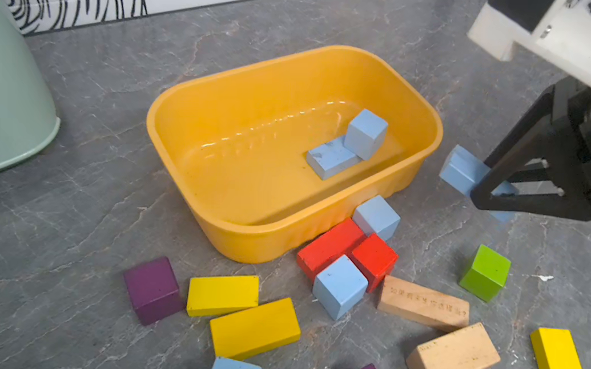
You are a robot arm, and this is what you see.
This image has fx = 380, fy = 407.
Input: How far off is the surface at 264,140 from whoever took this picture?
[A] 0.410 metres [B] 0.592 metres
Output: A
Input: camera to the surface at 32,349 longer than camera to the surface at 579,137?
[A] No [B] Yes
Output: B
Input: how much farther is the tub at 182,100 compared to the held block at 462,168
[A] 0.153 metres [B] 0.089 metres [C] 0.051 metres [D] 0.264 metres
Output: B
